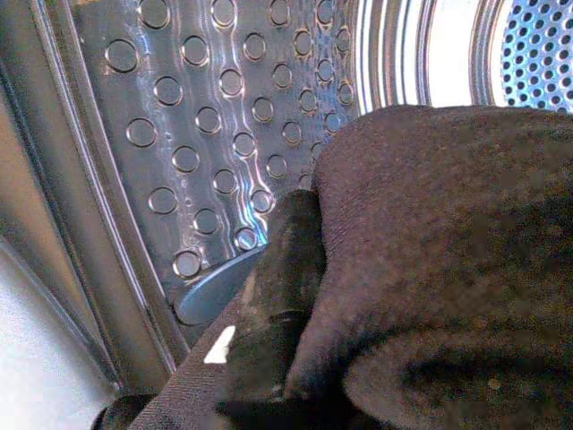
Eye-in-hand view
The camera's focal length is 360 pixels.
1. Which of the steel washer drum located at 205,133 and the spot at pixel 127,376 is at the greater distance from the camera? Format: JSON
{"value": "steel washer drum located at 205,133"}
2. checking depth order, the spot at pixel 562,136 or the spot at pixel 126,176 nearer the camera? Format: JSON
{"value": "spot at pixel 562,136"}
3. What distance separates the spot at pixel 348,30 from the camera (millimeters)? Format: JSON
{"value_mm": 386}
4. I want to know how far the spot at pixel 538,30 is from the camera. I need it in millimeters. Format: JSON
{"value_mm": 389}
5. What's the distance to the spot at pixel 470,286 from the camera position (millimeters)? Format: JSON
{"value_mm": 53}
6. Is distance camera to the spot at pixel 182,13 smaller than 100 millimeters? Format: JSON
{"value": false}
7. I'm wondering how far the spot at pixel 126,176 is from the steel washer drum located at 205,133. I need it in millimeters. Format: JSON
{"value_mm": 70}
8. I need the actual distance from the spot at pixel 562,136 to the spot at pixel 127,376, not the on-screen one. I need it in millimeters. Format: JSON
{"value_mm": 220}
